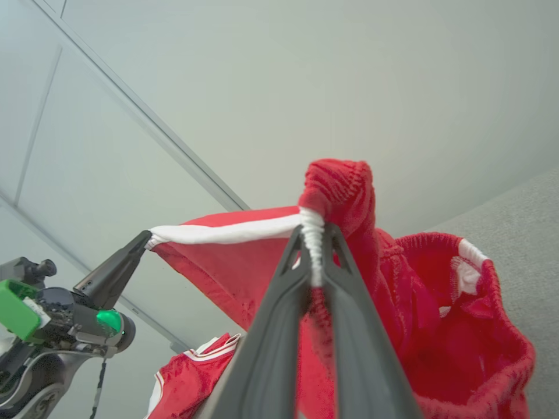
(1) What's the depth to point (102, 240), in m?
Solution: approximately 1.205 metres
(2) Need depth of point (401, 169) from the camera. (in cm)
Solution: approximately 65.4 centimetres
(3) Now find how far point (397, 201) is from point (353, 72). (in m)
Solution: approximately 0.326 metres
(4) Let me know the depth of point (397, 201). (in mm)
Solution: approximately 703 millimetres
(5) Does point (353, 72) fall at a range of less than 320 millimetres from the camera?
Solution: no
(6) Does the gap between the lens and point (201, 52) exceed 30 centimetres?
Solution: yes
